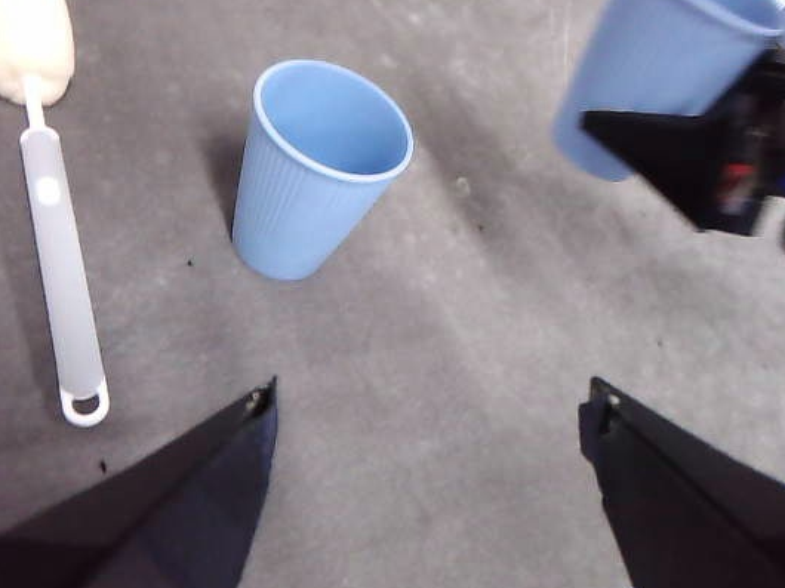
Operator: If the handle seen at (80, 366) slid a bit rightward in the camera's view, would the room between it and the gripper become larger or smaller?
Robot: smaller
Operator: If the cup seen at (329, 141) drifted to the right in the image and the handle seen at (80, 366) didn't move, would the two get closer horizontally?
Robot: no
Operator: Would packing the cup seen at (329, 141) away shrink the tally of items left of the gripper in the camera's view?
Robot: yes
